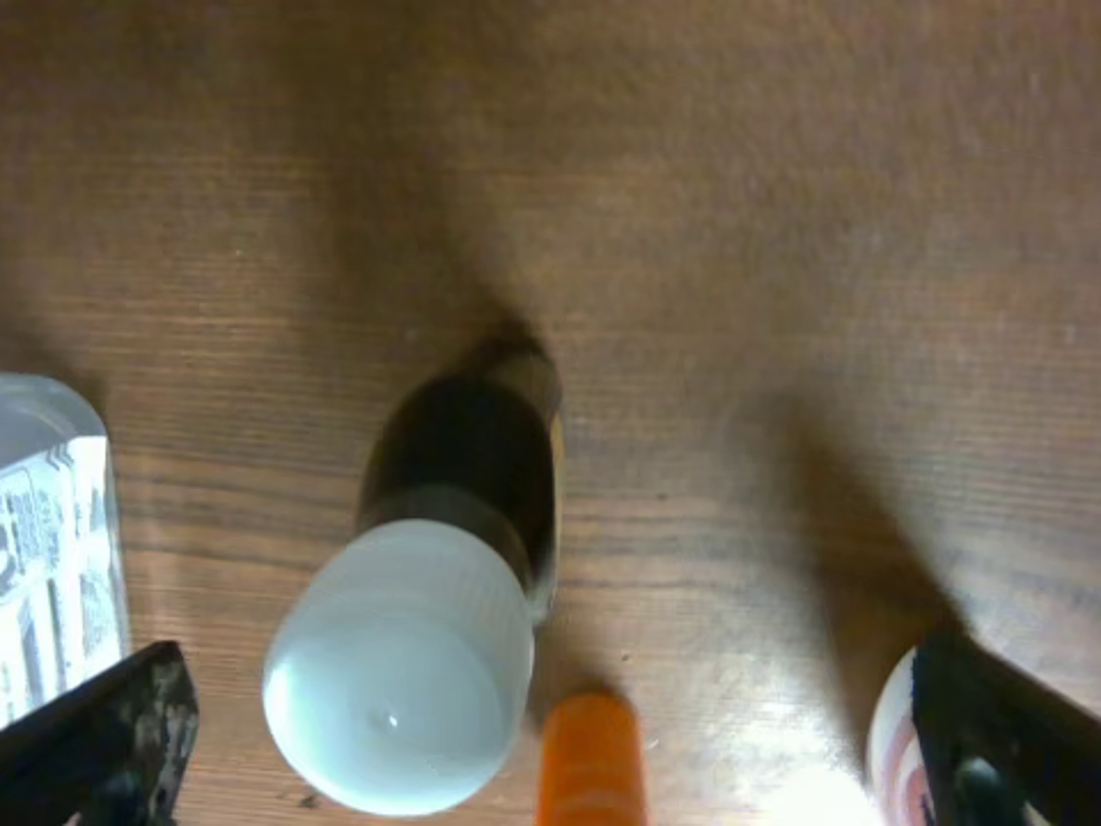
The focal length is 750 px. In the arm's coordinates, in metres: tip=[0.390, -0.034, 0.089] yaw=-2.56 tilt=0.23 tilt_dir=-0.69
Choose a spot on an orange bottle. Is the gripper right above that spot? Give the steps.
Orange bottle: pixel (592, 769)
Going straight down, the gripper lands at: (521, 683)
Gap right in the picture ≈ 0.012 m
Gap up in the picture ≈ -0.068 m
Picture right, in the arm's axes = (cos(yaw), sin(yaw)) = (cos(-2.56), sin(-2.56)) = (-0.836, -0.549)
Picture up, in the arm's axes = (-sin(yaw), cos(yaw)) = (0.549, -0.836)
Move = gap right × picture right + gap up × picture up = 0.012 × (-0.836, -0.549) + (-0.068) × (0.549, -0.836) = (-0.047, 0.050) m
Target = tip + move = (0.390, -0.034) + (-0.047, 0.050) = (0.343, 0.016) m
Length of the move = √((-0.047)² + 0.050²) = 0.069 m
Lined up (within 0.02 m)? 0.069 ≥ 0.02, so no
